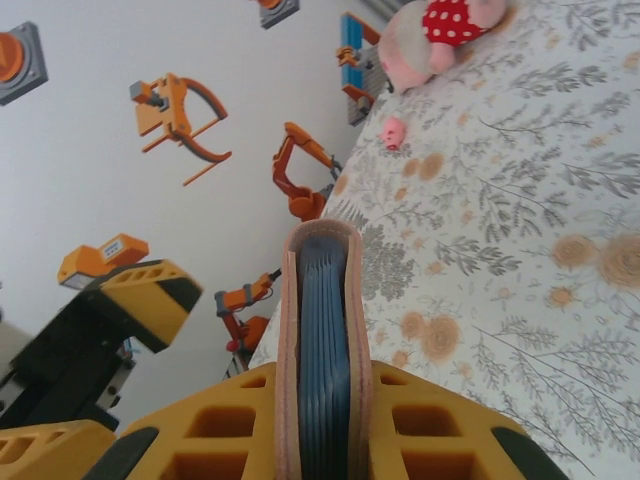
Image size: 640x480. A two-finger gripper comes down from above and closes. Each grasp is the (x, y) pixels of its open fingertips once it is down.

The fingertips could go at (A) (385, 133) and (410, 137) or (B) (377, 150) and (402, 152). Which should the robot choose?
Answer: A

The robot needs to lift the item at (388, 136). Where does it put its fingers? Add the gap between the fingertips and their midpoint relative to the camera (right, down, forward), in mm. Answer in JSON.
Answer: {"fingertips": [[384, 163], [413, 108]], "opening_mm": 89, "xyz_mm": [114, -151, 577]}

